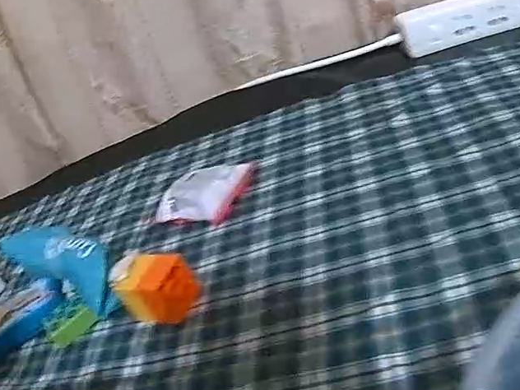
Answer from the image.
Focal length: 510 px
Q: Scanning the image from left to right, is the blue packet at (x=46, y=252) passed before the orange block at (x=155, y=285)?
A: Yes.
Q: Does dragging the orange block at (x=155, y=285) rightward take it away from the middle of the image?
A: No.
